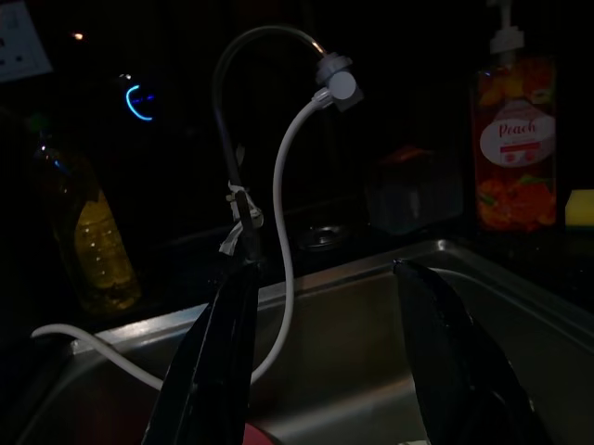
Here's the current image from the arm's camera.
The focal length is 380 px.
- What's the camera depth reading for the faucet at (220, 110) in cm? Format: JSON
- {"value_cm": 47.1}
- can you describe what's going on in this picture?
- it's a dim view of a metal kitchen sink with a curved faucet and a white hose attached to its end. bottles stand behind the sink, including one with a pump top on the right, and there's a bit of yellow sponge at the right edge. two dark gripper fingers reach in from the bottom.
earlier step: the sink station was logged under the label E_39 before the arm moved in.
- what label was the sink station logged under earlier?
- it was logged under E_39.
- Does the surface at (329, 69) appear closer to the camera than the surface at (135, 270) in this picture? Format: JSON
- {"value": true}
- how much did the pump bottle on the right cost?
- i can't tell its price from the photo.
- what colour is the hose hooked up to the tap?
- white
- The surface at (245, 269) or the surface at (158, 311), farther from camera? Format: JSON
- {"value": "surface at (158, 311)"}
